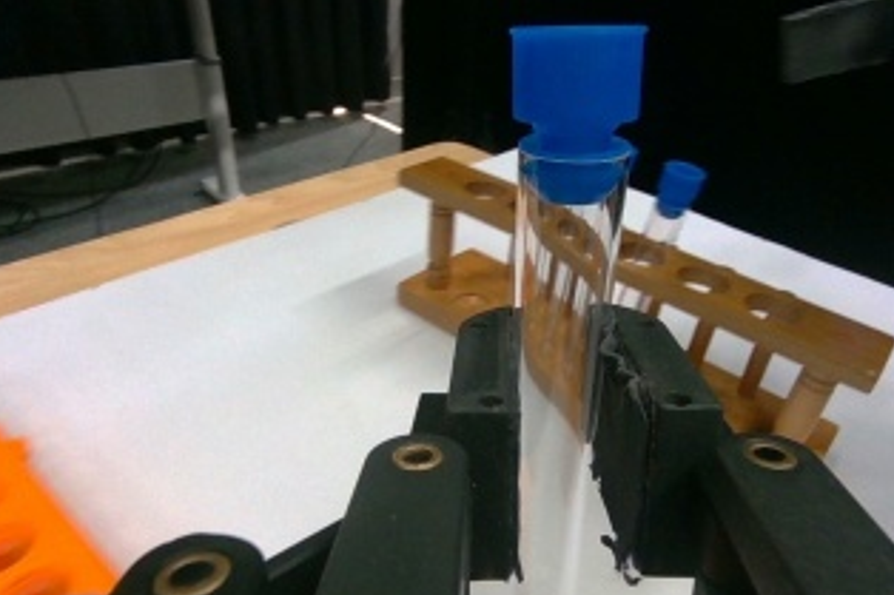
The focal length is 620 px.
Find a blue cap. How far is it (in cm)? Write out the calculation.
Pixel: (576, 66)
Edges: (516, 115), (636, 115)
Size in pixels = 636 - 516 = 120 px
Actual size ~ 1.3 cm
Distance from the camera = focal length * actual size / size in pixels = 620 * 1.3 / 120 = 6.7 cm
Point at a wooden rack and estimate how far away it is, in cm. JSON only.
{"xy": [838, 351], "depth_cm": 22.8}
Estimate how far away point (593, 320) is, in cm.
7.9
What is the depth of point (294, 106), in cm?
228.1
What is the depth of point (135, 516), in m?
0.241
